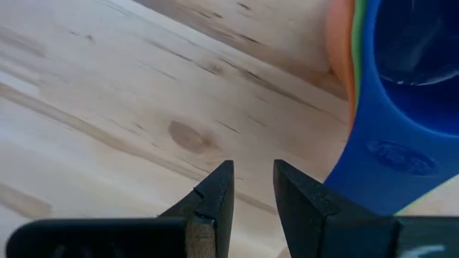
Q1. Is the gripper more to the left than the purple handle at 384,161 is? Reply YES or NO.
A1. YES

